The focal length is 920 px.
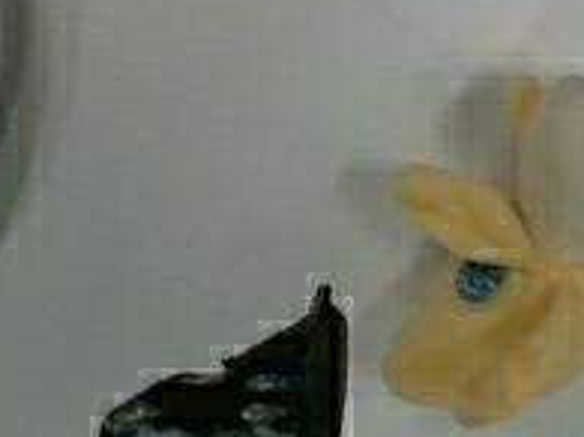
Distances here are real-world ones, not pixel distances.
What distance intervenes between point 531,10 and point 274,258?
10.4cm

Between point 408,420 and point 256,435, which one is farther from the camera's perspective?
point 408,420

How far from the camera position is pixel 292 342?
0.139 meters

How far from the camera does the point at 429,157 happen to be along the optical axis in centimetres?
26.3

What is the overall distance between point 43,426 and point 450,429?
11.6cm

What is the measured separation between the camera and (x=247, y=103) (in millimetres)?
269

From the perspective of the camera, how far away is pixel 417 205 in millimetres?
258

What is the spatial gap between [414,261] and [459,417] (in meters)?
0.045

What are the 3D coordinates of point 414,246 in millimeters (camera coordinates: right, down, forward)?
(35, 8, 264)

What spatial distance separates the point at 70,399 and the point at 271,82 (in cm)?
10.7

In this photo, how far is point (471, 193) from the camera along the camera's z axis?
0.843 feet

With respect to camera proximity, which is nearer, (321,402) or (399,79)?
(321,402)

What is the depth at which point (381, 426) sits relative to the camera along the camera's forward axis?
0.266 meters

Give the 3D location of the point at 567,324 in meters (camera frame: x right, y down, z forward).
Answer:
(0.076, 0.030, 0.253)

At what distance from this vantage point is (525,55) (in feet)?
0.856

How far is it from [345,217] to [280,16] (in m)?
0.062

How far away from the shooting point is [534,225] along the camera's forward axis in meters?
0.255

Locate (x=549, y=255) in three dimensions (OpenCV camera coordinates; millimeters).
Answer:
(72, 11, 254)

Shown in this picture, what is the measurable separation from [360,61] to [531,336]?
0.092 meters

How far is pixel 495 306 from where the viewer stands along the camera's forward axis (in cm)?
25.9
